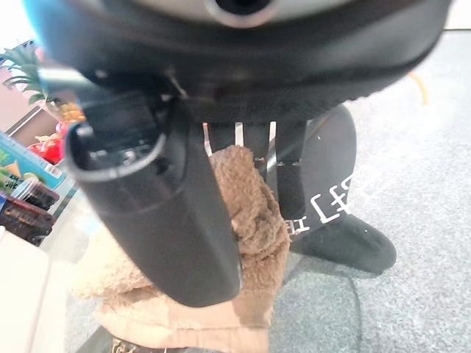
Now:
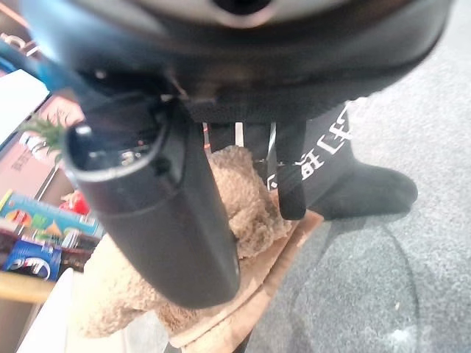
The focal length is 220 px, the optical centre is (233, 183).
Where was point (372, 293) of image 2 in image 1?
[316, 342]
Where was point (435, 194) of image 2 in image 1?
[411, 267]
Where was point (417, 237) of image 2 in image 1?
[379, 304]
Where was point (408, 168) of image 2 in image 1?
[393, 231]
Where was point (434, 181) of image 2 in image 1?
[415, 253]
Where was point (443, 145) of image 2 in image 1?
[436, 220]
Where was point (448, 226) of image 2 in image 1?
[412, 304]
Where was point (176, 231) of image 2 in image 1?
on the gripper
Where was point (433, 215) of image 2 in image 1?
[401, 287]
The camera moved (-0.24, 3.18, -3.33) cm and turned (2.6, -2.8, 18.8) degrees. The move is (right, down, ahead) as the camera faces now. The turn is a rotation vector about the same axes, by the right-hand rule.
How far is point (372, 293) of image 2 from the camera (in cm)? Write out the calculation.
Same point in image 1: (316, 342)
Lens distortion: small
Without the rotation = (316, 342) rotated by (-2.6, 2.8, -18.8) degrees = (383, 322)
Shift in y = 322 − 293 = 29 px
Pixels from centre = 322 − 183 = 139 px
Depth = (focal length × move down − pixels from centre × move ahead) ÷ shift = (220 × 3.18 − 139 × (-3.33)) ÷ 29 = (699.6 − (-462.87)) ÷ 29 = 1162.47 ÷ 29 = 40.1 cm
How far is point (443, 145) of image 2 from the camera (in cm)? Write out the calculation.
Same point in image 1: (436, 220)
Lens distortion: small
Without the rotation = (436, 220) rotated by (-2.6, 2.8, -18.8) degrees = (460, 159)
Shift in x = 460 − 443 = 17 px
Pixels from centre = 460 − 233 = 227 px
Depth = (focal length × move right − pixels from centre × move ahead) ÷ shift = (220 × (-0.24) − 227 × (-3.33)) ÷ 17 = (-52.8 − (-755.91)) ÷ 17 = 703.11 ÷ 17 = 41.4 cm
